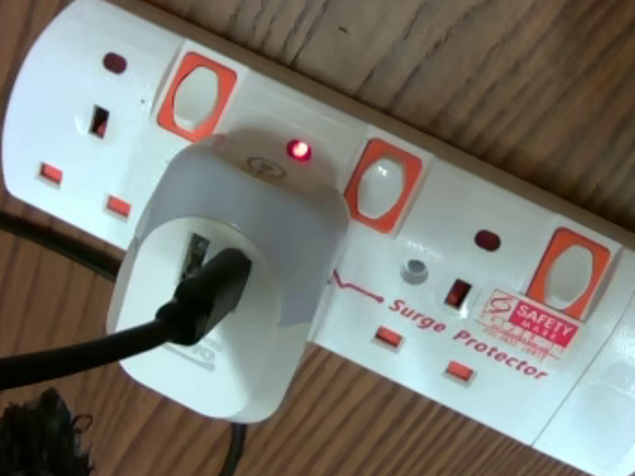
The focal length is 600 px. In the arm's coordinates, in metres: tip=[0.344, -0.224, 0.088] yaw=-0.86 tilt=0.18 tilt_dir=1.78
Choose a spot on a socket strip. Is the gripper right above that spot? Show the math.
Socket strip: pixel (502, 302)
Spot straight below the gripper: (424, 257)
Gap right in the image ~ 0.021 m
Gap up in the image ~ -0.010 m
Image right, in the arm's axes = (cos(yaw), sin(yaw)) = (cos(-0.86), sin(-0.86)) = (0.652, -0.758)
Image up, in the arm's axes = (-sin(yaw), cos(yaw)) = (0.758, 0.652)
Move = gap right * image right + gap up * image up = 0.021 * (0.652, -0.758) + (-0.010) * (0.758, 0.652) = (0.006, -0.022) m
Target = tip + move = (0.344, -0.224) + (0.006, -0.022) = (0.350, -0.246) m
Distance to move = sqrt(0.006**2 + (-0.022)**2) = 0.023 m
Lined up (within 0.02 m)? 0.023 >= 0.02, so no
